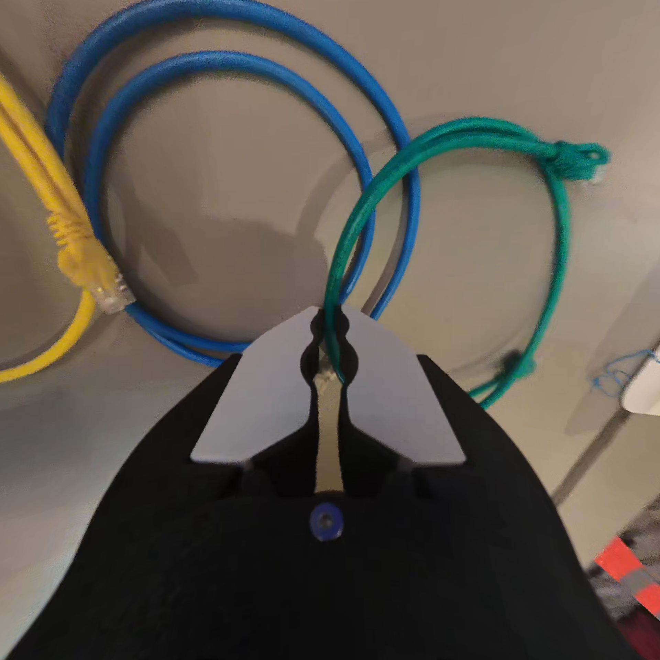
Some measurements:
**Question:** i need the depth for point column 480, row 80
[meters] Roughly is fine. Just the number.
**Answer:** 0.13

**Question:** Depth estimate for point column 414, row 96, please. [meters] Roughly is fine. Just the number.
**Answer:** 0.13

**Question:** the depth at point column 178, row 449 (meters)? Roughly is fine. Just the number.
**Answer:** 0.06

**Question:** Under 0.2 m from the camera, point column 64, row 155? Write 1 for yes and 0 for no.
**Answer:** 1

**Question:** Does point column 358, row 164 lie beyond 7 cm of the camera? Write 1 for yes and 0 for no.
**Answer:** 1

